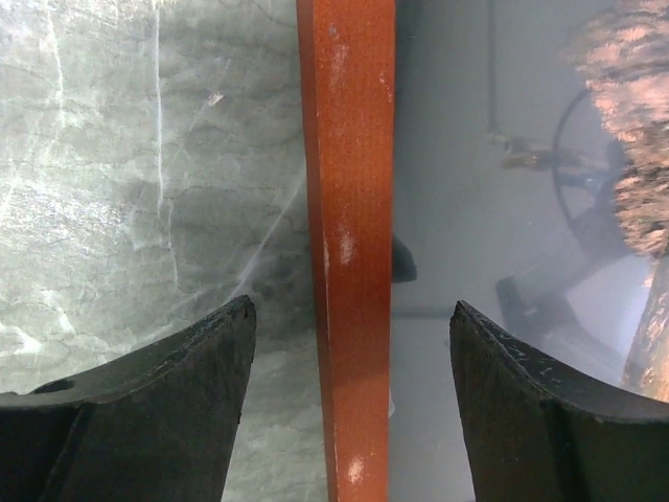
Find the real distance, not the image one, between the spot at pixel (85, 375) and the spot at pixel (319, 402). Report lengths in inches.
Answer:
The vector from the spot at pixel (85, 375) to the spot at pixel (319, 402) has a length of 4.2 inches.
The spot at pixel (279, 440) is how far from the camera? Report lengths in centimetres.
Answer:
The camera is separated from the spot at pixel (279, 440) by 18.1 centimetres.
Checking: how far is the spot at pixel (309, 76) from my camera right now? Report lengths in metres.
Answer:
The range from the camera to the spot at pixel (309, 76) is 0.116 metres.
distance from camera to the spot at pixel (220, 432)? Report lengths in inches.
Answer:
From where the picture was taken, the spot at pixel (220, 432) is about 4.6 inches away.
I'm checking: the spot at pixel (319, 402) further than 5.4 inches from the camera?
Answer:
Yep.
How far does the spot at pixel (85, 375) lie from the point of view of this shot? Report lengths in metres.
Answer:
The depth of the spot at pixel (85, 375) is 0.087 metres.
